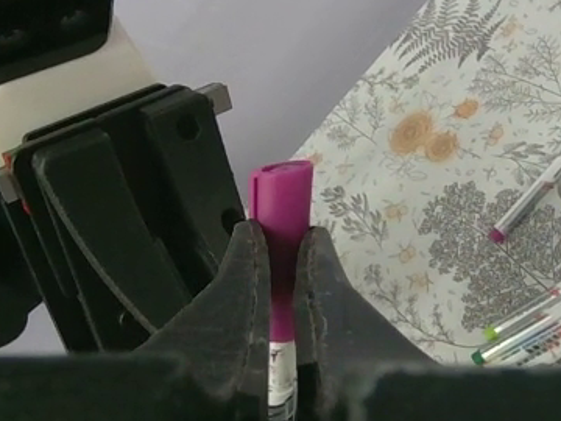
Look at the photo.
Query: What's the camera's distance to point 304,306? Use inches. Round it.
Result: 4 inches
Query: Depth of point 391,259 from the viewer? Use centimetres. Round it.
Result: 55 centimetres
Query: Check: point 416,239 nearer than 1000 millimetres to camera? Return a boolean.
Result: true
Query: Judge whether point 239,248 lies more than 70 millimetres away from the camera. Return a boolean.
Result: true
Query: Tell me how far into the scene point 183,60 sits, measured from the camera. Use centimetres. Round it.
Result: 67 centimetres
